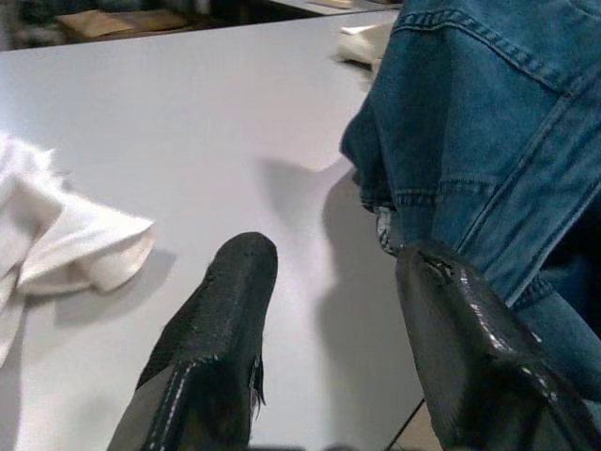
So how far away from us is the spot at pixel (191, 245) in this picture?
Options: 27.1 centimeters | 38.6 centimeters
27.1 centimeters
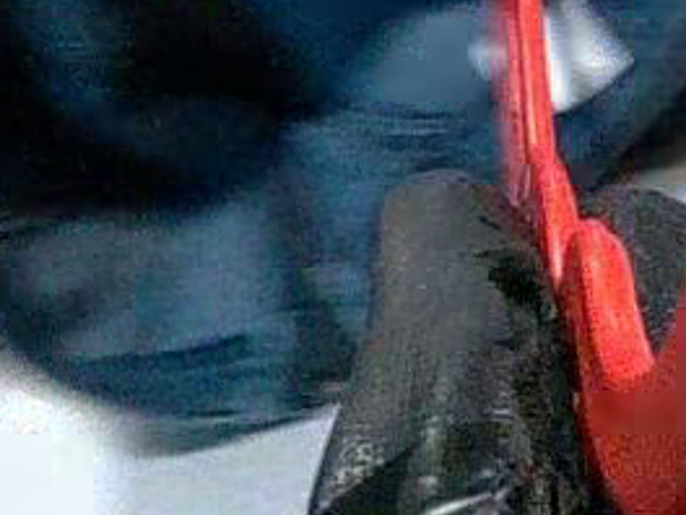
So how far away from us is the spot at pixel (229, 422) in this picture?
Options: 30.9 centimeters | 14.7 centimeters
30.9 centimeters
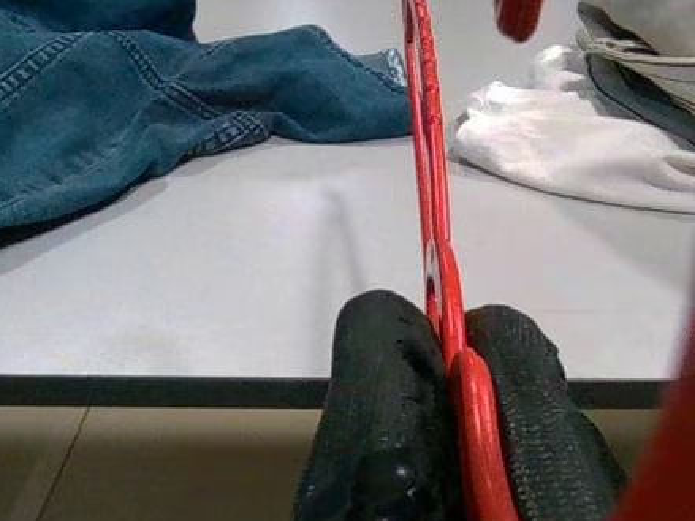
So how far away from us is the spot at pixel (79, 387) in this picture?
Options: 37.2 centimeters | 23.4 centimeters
23.4 centimeters
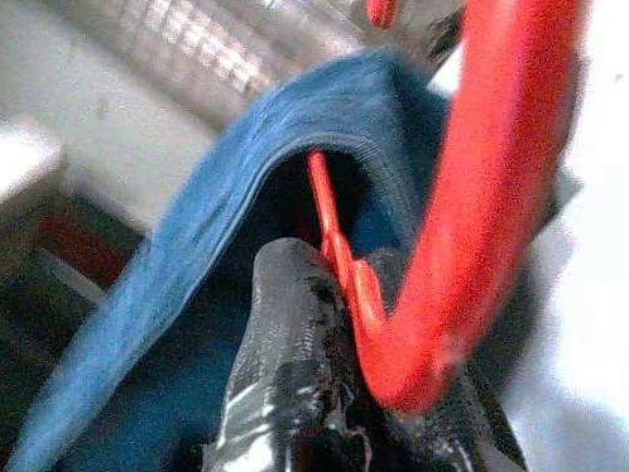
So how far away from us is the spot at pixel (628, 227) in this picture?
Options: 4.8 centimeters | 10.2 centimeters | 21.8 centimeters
21.8 centimeters
